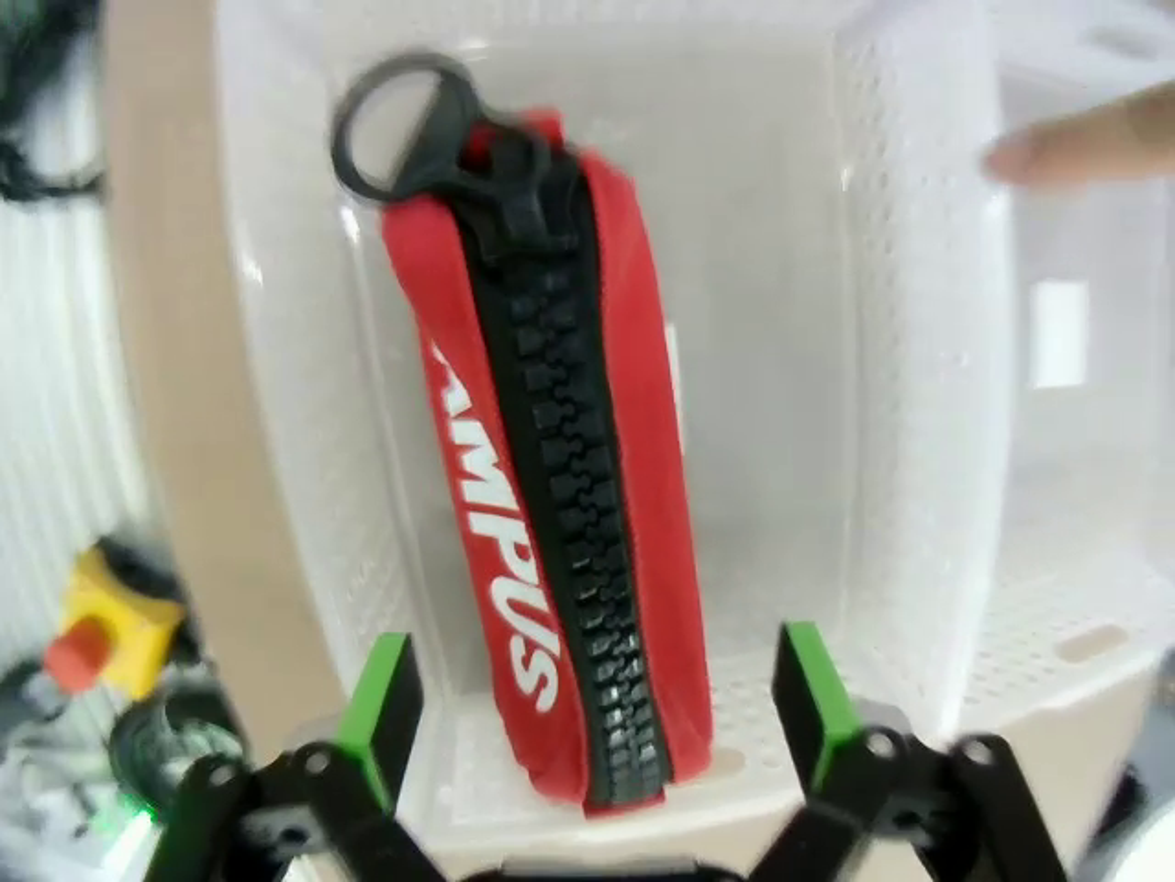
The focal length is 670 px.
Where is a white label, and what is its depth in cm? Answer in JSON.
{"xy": [1063, 331], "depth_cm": 25.6}
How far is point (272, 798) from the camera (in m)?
0.09
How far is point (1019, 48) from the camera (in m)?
0.20
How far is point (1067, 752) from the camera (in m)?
0.35
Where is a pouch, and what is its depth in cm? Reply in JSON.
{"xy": [553, 462], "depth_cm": 14.7}
